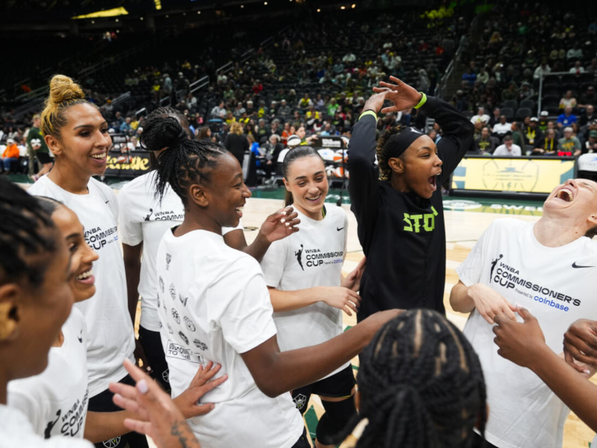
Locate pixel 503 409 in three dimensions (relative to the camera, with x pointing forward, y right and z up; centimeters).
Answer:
(166, 75, -68)

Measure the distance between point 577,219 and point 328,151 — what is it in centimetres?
862

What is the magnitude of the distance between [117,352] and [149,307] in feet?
1.17

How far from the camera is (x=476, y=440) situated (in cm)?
93

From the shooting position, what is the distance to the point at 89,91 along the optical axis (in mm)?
25034

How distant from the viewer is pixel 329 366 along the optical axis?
50.0 inches

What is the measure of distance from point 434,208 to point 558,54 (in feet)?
54.4

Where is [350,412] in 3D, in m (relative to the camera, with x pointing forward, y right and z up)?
(2.29, 0.26, -0.96)

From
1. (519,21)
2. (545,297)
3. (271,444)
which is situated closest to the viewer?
(271,444)

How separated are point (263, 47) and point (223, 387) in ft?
84.9

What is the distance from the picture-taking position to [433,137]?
32.5 ft

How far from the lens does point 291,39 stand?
24.6 m

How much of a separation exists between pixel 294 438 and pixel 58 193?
1.41 metres

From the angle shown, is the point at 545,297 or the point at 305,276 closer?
the point at 545,297

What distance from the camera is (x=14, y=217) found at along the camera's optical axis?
768mm

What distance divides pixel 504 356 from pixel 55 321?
116cm

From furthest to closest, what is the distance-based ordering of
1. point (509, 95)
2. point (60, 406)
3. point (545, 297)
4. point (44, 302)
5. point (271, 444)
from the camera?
point (509, 95), point (545, 297), point (271, 444), point (60, 406), point (44, 302)

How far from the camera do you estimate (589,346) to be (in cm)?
134

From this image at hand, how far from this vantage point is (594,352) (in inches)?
52.8

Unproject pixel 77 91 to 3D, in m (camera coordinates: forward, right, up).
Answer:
(2.15, -1.06, 0.63)

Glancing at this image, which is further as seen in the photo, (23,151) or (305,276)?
(23,151)

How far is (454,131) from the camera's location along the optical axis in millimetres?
2444
